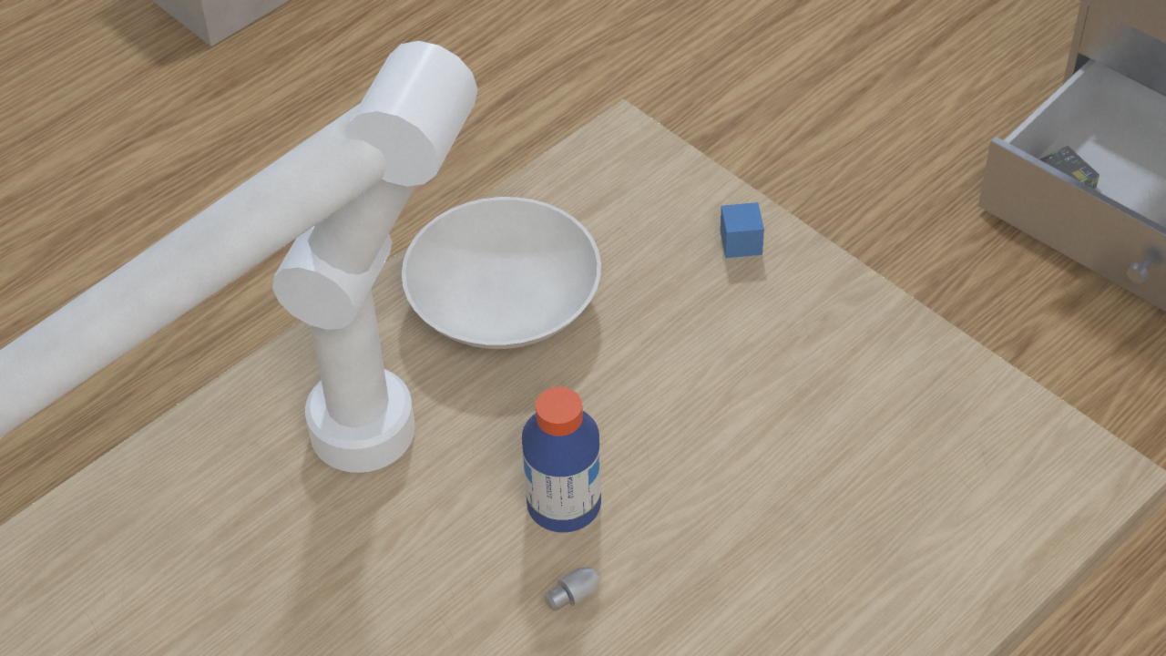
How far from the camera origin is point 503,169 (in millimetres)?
2777

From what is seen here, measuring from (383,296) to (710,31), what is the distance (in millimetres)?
1599

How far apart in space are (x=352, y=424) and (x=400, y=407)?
36 millimetres

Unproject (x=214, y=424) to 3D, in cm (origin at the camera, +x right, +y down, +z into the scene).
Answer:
(-26.1, 6.8, 138.2)

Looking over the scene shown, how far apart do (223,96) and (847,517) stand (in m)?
1.790

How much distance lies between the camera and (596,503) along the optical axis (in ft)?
4.304

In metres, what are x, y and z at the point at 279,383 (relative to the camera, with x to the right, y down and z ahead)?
(-0.219, 0.040, 1.405)

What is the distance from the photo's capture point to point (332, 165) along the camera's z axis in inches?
43.22

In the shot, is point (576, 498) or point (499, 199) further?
point (499, 199)

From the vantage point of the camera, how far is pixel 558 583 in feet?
4.189

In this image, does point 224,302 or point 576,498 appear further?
point 224,302

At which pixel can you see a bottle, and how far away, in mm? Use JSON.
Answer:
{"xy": [561, 462], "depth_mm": 1258}

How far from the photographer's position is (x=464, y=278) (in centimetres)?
146.2

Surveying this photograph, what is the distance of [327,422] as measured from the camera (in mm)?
1337

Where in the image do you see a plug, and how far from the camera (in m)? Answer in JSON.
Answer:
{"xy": [573, 589], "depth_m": 1.264}

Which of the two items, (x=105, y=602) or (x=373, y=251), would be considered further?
(x=105, y=602)

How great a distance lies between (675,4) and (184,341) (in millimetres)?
944

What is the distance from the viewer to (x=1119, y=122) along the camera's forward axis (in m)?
2.789

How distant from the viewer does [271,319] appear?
2605mm
